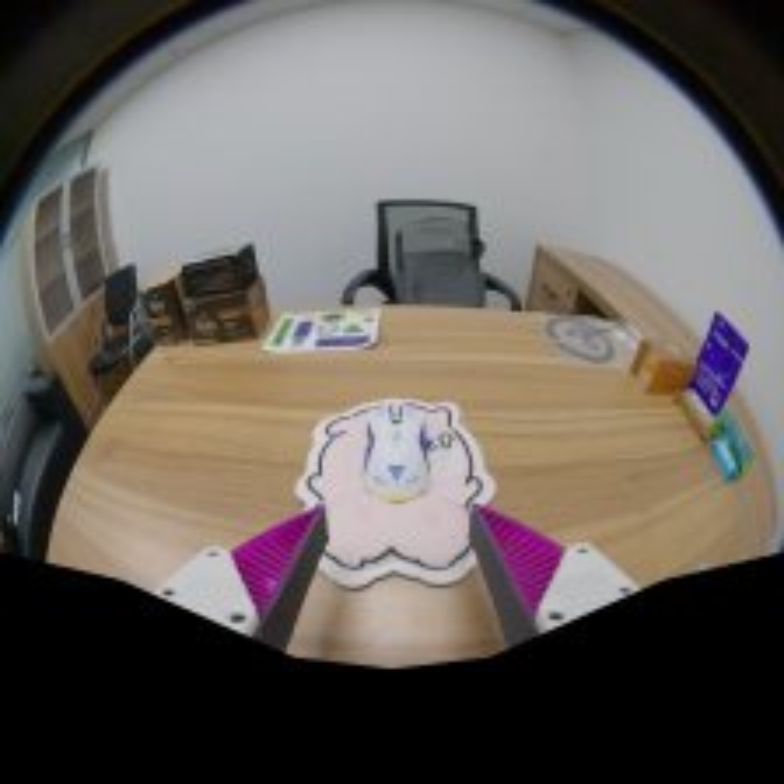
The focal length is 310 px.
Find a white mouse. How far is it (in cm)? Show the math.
Position in the image: (397, 456)
Endpoints: (369, 451), (425, 451)
Size in the image = 425 − 369 = 56 px
Real size ≈ 5.4 cm
Depth = focal length × real size / size in the image = 310 × 5.4 / 56 = 29.9 cm
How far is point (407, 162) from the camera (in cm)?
123.6
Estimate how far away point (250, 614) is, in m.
0.061
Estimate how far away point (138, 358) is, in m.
1.644
